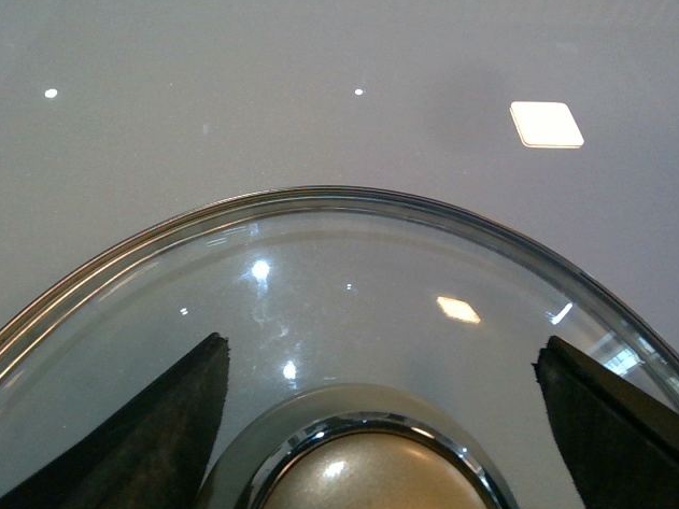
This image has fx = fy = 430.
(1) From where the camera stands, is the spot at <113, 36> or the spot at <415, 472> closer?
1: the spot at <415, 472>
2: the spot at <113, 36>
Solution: 1
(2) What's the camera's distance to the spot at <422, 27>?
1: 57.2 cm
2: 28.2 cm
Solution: 2
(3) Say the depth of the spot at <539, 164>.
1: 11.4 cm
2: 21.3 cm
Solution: 2
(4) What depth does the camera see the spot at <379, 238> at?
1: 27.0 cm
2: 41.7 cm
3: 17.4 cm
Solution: 3
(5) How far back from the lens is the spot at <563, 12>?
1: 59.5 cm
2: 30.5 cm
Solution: 2
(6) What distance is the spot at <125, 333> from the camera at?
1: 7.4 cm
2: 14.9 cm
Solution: 2
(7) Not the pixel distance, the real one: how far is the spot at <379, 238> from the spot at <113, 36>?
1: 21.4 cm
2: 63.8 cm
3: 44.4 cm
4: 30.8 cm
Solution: 1
